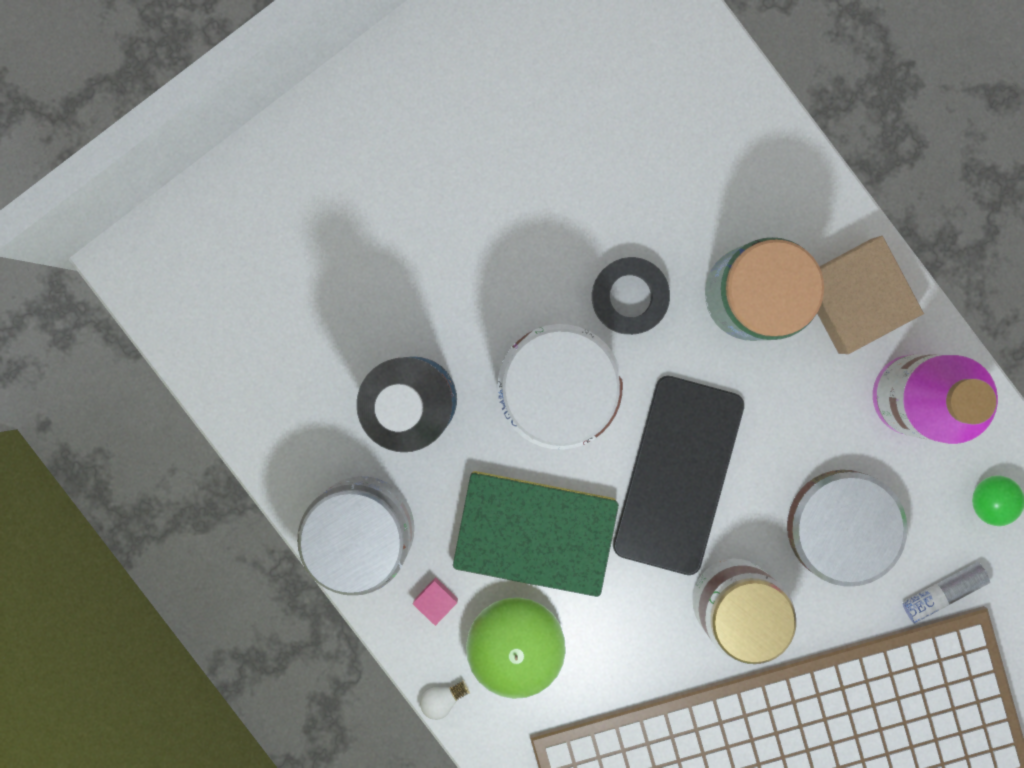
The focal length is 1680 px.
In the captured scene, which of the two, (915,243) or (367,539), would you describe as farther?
(915,243)

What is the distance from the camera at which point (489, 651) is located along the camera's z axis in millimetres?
1213

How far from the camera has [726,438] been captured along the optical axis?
1267 mm

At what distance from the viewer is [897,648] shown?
1262 mm

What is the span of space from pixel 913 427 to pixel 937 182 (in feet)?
2.89

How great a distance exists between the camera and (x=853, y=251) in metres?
1.23

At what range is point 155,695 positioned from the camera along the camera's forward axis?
1.78 m

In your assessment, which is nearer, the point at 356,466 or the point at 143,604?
the point at 356,466

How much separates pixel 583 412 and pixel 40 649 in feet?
2.27

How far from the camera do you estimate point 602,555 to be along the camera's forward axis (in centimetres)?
125.0

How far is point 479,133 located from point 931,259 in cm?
88.9

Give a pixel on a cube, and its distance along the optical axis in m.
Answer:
(435, 601), 1.252 m

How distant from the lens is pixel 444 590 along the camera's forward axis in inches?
49.38

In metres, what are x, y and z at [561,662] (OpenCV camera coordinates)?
(0.036, 0.204, 1.230)

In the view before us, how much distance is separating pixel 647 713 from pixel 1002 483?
1.031 ft

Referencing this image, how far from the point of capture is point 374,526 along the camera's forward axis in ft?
3.84

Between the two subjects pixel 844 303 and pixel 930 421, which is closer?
pixel 930 421

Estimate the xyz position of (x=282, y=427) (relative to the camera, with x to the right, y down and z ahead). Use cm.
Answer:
(-17.4, 3.3, 127.3)
